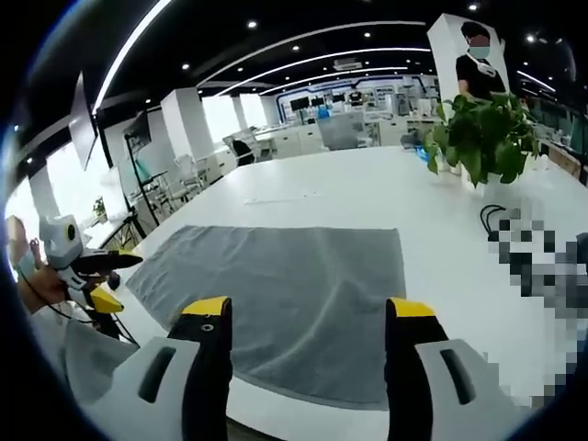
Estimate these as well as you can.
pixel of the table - 367,188
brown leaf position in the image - not in this picture
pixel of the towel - 285,289
